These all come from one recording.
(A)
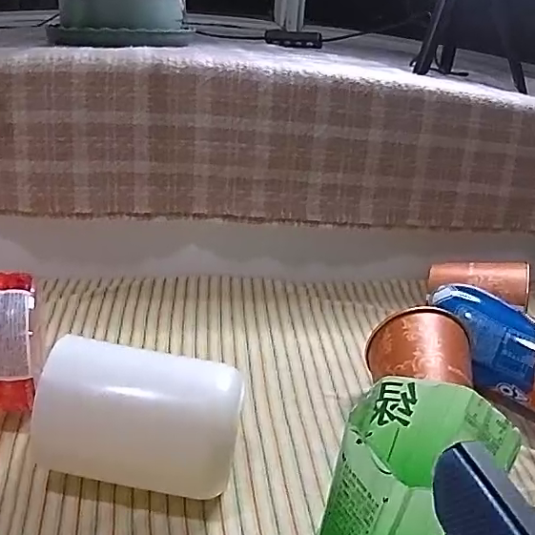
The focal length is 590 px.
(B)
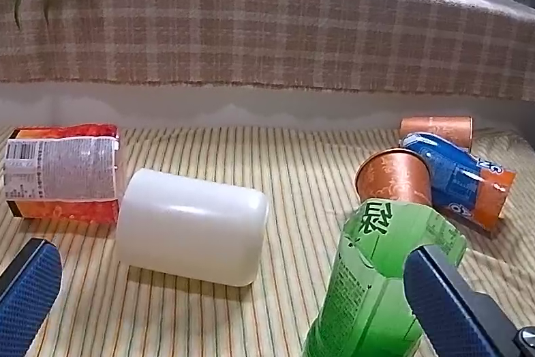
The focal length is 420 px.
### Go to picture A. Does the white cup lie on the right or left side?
Left.

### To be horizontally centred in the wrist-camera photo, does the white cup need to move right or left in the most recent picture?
Right.

